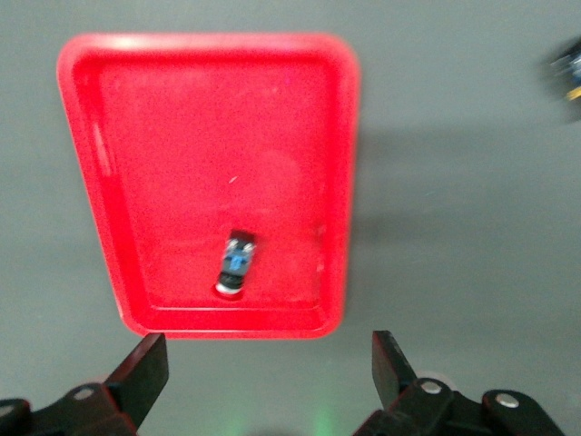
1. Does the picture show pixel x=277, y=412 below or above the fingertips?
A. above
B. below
B
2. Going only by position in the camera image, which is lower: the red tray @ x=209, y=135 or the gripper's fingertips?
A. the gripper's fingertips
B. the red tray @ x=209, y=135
A
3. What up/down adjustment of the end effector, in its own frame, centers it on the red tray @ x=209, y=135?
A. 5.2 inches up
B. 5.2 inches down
A
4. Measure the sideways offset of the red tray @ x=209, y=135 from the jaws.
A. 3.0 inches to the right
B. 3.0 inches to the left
B
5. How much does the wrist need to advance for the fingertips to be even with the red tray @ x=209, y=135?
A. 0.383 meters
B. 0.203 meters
B
